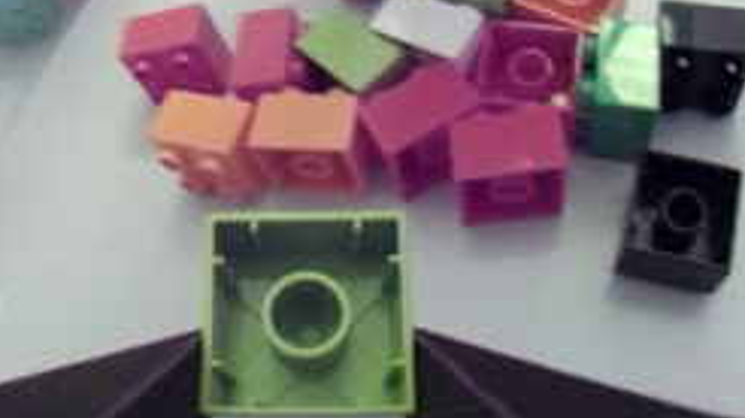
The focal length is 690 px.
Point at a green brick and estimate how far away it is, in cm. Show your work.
Position in the image: (310, 319)
Edges: (307, 216), (307, 416)
Size in pixels = 416 - 216 = 200 px
True size ≈ 3.0 cm
Depth = focal length * true size / size in pixels = 690 * 3.0 / 200 = 10.3 cm
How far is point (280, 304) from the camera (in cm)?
10.0
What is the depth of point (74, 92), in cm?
28.3
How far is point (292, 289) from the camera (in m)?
0.099
